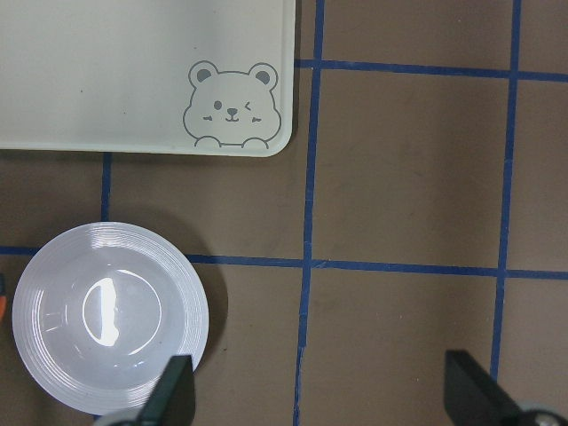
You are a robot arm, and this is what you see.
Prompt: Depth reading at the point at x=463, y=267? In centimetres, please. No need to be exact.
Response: 50

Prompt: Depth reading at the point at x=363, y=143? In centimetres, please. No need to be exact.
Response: 50

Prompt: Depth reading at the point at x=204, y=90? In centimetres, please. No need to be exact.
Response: 49

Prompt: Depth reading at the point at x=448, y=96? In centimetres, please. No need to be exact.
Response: 50

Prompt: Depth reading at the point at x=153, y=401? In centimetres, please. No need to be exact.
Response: 12

